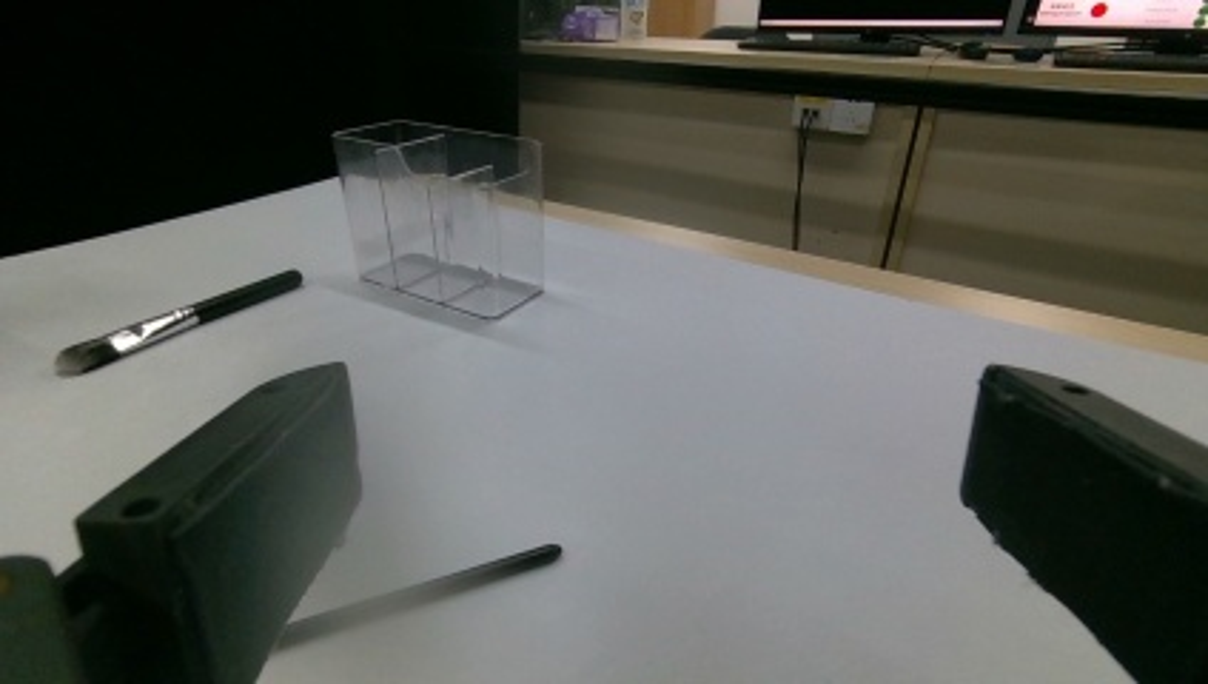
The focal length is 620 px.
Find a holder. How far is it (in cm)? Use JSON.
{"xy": [437, 180], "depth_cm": 35.6}
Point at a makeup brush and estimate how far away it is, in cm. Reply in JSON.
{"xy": [89, 354], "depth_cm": 32.8}
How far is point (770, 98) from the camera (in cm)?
142.5
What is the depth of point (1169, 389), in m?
0.322
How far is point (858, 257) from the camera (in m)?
1.491
